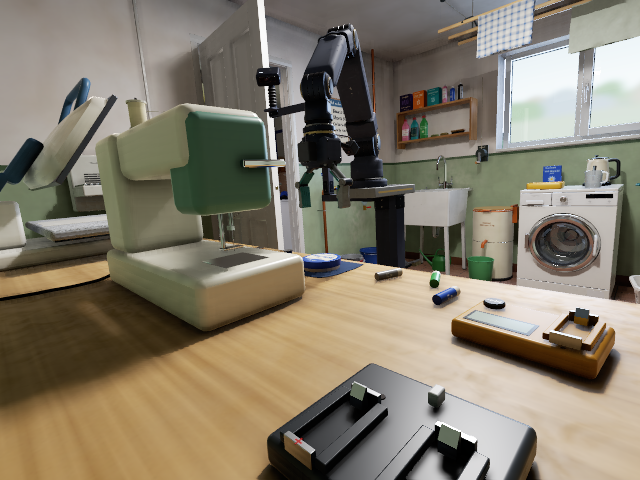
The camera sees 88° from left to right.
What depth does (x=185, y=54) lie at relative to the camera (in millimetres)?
2223

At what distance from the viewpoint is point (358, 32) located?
306.5 centimetres

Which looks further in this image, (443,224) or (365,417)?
(443,224)

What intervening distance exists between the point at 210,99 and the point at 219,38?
15.02 inches

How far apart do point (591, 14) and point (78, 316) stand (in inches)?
120.82

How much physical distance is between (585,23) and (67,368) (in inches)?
121.39

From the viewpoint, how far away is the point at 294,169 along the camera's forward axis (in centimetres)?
298.0

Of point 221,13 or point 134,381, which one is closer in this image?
point 134,381

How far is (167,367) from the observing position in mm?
324

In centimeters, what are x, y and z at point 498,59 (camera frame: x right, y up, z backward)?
(169.7, 171.6, -317.8)

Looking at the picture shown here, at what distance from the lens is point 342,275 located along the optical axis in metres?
0.601

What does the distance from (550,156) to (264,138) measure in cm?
340.0

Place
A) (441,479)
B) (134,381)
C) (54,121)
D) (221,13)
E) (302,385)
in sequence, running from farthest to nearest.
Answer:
(221,13) → (54,121) → (134,381) → (302,385) → (441,479)

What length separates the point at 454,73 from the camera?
3468mm

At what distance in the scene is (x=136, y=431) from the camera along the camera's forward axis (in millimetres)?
239

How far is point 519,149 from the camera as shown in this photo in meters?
3.149

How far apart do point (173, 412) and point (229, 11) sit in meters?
2.860

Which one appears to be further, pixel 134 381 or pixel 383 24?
pixel 383 24

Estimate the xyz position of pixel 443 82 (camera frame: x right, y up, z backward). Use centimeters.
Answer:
(131.5, 167.7, -356.0)

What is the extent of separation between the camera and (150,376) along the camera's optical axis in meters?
0.310

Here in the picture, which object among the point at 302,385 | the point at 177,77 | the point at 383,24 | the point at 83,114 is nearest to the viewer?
the point at 302,385

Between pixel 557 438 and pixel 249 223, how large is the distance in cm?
205.8

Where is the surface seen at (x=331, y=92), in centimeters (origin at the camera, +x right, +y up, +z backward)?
(2.2, 27.6, -62.7)
